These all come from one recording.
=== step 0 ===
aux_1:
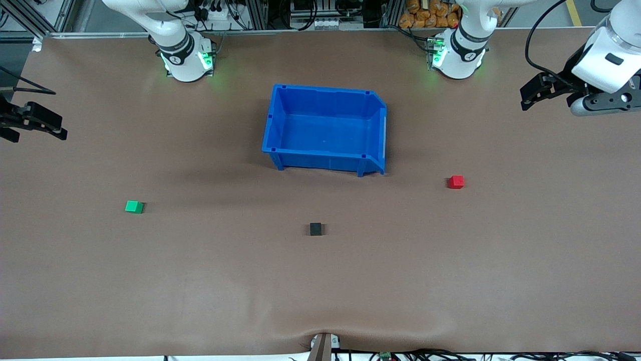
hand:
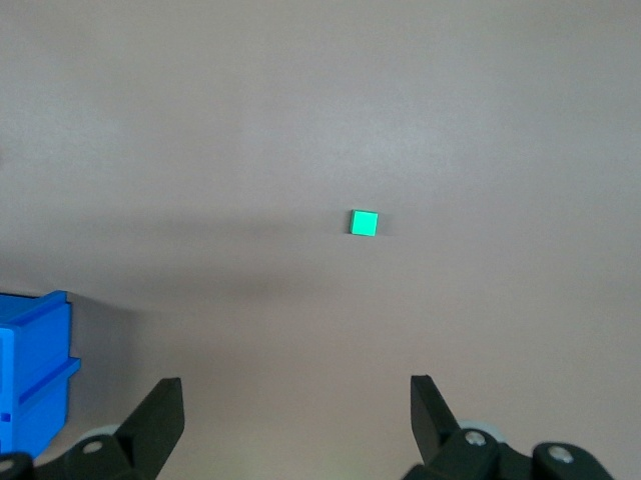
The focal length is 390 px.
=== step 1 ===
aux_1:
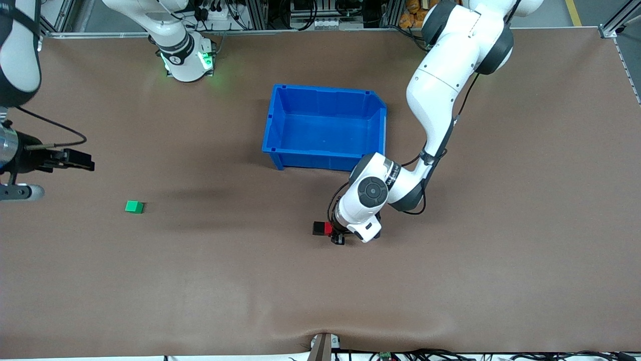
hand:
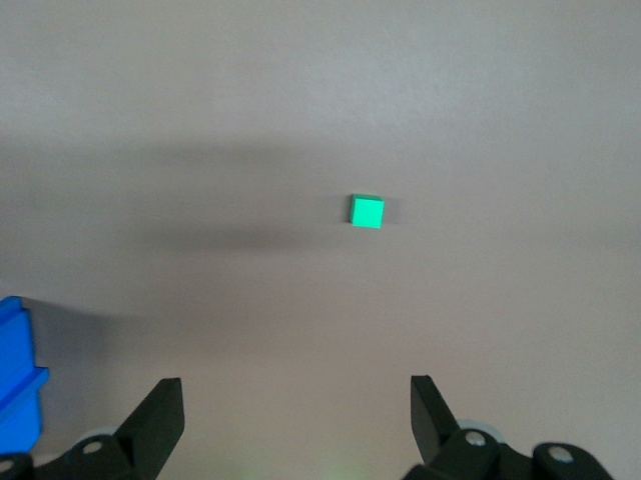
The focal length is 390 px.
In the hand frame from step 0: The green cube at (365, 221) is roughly 39 mm across.
